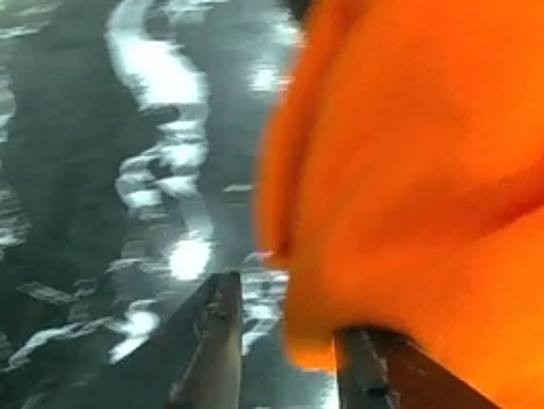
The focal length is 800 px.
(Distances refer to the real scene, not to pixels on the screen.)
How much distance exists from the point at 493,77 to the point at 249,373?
18.4 cm

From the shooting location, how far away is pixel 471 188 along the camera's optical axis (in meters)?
0.136

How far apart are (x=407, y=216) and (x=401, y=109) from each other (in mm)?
20

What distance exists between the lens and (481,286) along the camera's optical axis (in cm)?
13.2

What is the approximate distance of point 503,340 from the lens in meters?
0.132

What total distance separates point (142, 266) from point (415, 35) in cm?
14.6

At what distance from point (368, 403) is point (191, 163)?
147 millimetres

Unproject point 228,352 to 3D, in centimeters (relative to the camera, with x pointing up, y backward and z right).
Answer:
(-2.4, -12.9, -0.7)

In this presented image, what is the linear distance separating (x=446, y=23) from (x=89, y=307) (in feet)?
0.573

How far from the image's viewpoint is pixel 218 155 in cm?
23.6

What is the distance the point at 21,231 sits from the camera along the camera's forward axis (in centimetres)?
25.4

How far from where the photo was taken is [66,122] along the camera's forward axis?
0.229 metres

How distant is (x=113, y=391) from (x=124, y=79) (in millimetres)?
141

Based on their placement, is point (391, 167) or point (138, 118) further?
point (138, 118)

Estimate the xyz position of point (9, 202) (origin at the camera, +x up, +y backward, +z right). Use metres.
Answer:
(0.001, -0.247, -0.080)

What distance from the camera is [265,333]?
0.283 meters

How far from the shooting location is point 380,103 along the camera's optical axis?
144 mm

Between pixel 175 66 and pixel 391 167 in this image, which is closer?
pixel 391 167

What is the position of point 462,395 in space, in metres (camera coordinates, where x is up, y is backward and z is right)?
(-0.022, -0.091, 0.022)

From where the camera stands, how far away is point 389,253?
0.443 ft

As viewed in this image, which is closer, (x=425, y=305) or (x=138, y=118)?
(x=425, y=305)
